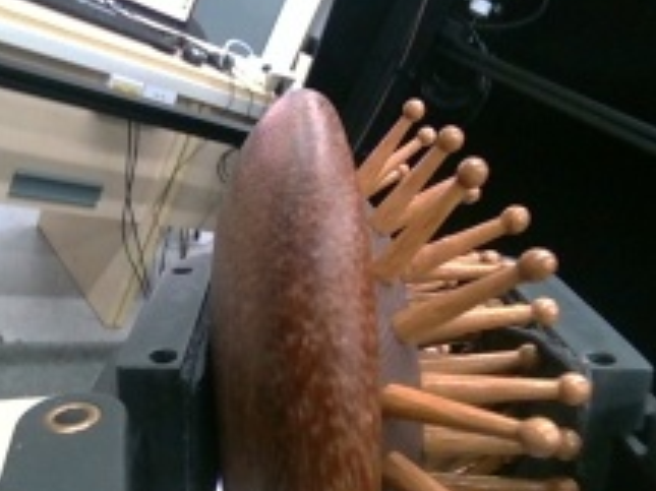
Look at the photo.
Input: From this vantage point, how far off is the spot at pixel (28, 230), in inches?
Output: 81.4 in.
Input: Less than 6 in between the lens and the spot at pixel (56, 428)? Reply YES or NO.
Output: YES.
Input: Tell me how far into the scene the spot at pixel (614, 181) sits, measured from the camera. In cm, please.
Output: 126.1 cm.
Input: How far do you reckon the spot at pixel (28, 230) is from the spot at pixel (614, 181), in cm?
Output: 169.4 cm.
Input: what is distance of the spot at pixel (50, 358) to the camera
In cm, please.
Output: 157.0 cm.
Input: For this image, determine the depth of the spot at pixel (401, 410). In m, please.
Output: 0.082 m.
